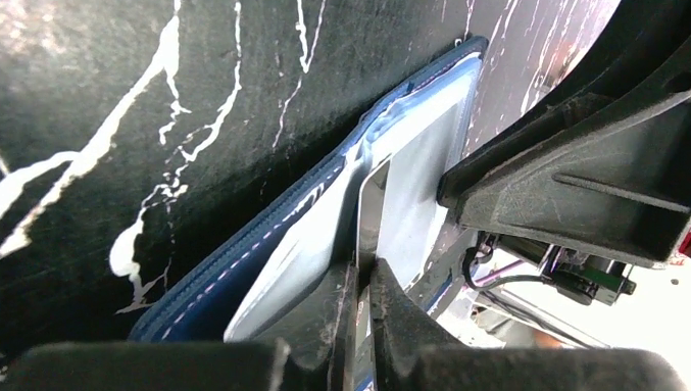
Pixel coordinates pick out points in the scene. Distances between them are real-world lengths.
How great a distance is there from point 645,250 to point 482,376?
0.162 m

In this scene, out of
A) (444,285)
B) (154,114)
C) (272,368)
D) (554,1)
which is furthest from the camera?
(444,285)

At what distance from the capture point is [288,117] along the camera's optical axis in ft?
0.302

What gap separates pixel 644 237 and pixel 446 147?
81 millimetres

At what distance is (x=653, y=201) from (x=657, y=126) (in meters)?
0.026

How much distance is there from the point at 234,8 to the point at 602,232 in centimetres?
15.2

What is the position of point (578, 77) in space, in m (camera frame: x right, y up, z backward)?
(0.090, 0.046, -0.167)

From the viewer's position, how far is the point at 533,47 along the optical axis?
0.856ft

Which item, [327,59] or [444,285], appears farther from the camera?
[444,285]

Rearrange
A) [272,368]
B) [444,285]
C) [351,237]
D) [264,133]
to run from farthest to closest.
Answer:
[444,285] > [351,237] > [264,133] > [272,368]

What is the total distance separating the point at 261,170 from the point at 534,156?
95mm

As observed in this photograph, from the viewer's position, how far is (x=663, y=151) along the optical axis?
0.487 ft

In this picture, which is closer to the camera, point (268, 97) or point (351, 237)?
point (268, 97)

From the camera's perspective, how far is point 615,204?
155 mm

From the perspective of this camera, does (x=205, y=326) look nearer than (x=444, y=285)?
Yes

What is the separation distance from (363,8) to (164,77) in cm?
5.1

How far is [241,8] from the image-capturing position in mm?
70

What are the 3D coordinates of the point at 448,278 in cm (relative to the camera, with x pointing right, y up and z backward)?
(9.8, -7.9, -41.3)

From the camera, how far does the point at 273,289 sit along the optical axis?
10.3cm

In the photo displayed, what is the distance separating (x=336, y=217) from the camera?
11.7cm

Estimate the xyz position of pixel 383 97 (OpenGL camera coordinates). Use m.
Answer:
(0.011, 0.027, -0.123)

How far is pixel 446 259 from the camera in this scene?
34.8 cm

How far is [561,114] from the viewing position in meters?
0.159
